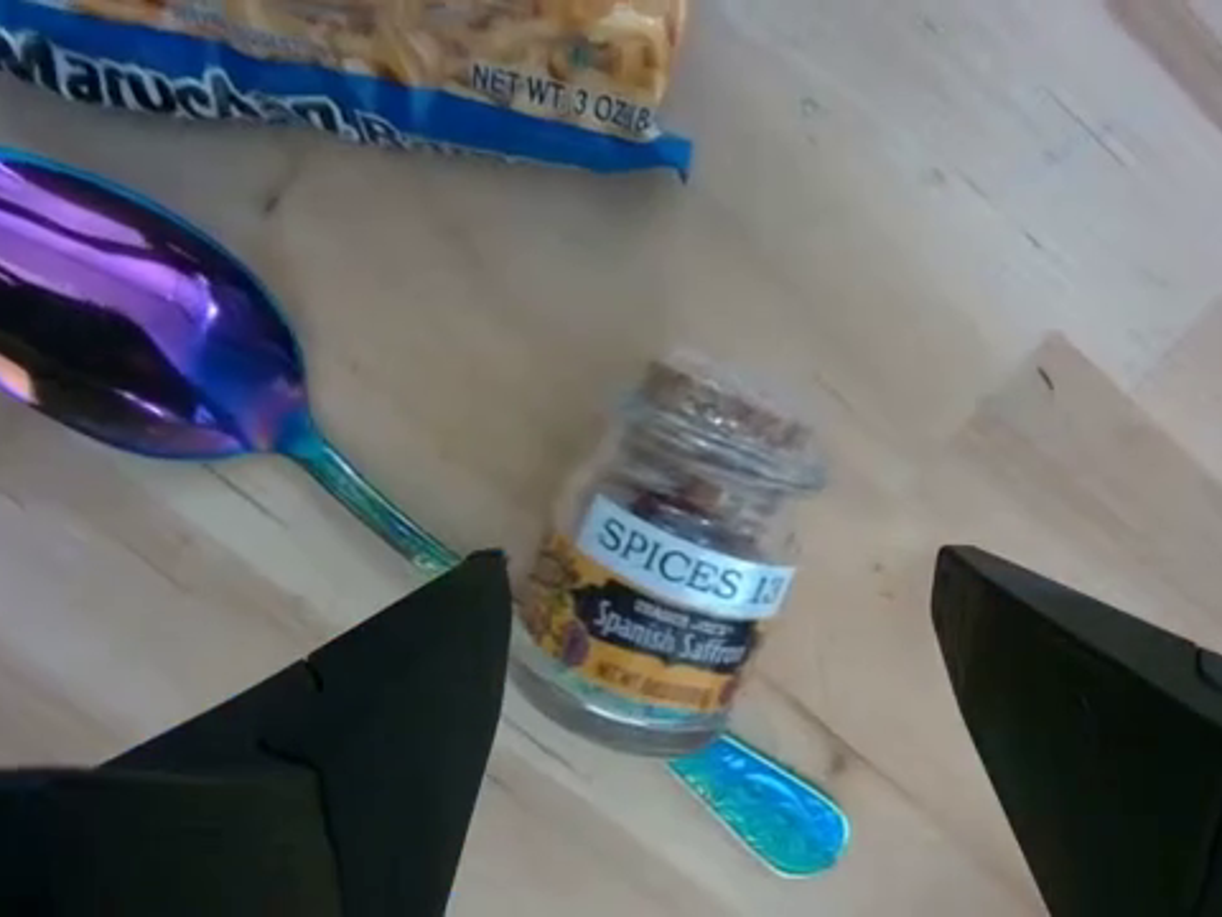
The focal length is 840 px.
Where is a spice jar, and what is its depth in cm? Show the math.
Position in the image: (655, 587)
Edge pixels: (559, 507), (775, 611)
Size in the image = sqrt((775 - 559)^2 + (611 - 507)^2) = 240 px
True size ≈ 3.8 cm
Depth = focal length * true size / size in the image = 840 * 3.8 / 240 = 13.3 cm
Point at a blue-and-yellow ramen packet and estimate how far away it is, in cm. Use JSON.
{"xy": [502, 77], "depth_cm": 12.1}
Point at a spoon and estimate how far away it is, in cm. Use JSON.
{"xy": [54, 278], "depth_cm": 12.3}
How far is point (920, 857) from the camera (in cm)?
18.1
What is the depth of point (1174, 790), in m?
0.07
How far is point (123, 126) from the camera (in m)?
0.14
